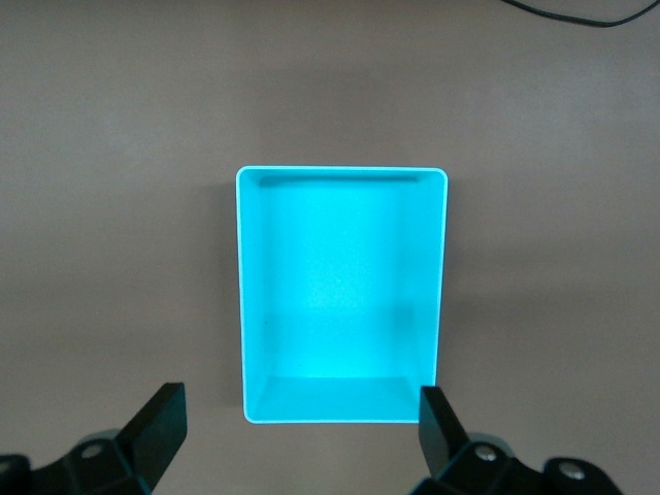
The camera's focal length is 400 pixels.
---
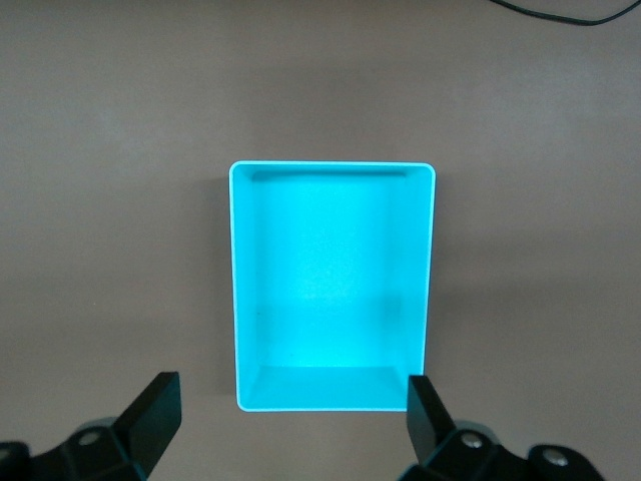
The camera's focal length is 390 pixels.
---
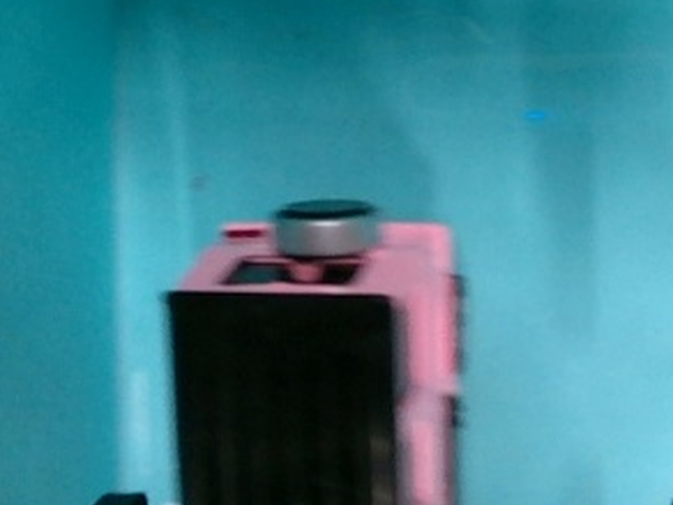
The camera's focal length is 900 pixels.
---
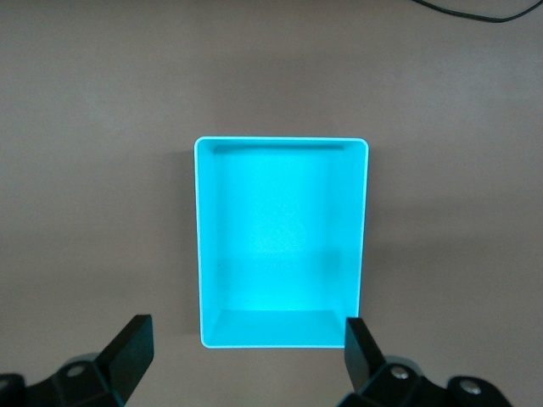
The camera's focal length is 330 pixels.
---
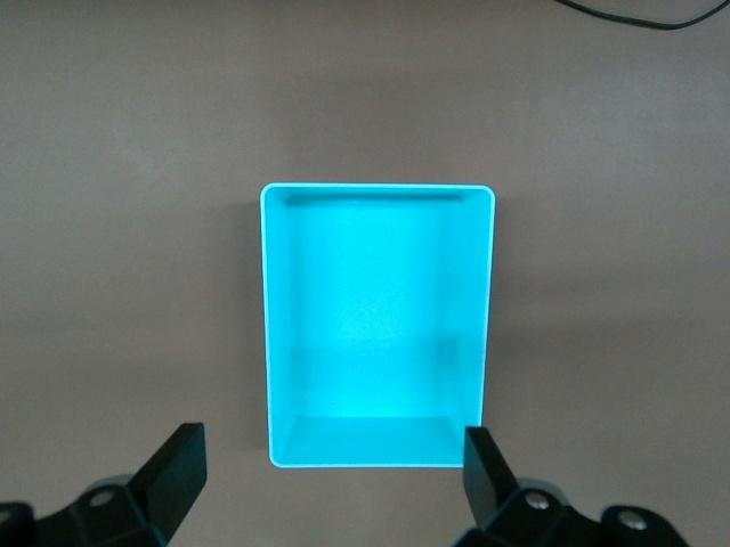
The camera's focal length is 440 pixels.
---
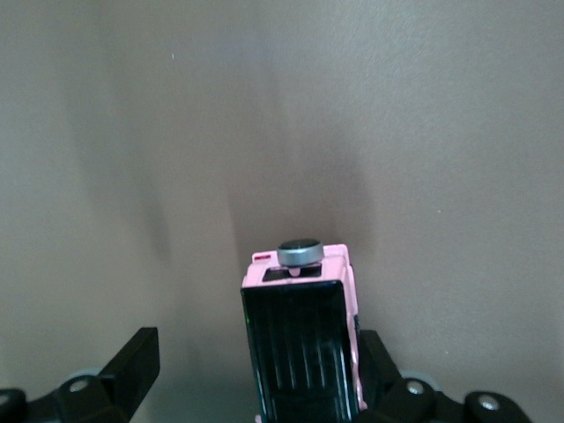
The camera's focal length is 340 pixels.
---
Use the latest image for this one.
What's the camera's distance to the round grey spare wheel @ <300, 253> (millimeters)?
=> 145
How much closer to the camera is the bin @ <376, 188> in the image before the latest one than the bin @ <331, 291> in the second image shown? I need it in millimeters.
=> 76
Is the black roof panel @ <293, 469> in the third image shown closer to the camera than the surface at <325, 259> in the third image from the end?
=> yes
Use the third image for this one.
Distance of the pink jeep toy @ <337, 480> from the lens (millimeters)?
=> 145
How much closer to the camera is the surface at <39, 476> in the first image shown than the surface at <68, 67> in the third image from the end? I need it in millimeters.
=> 420
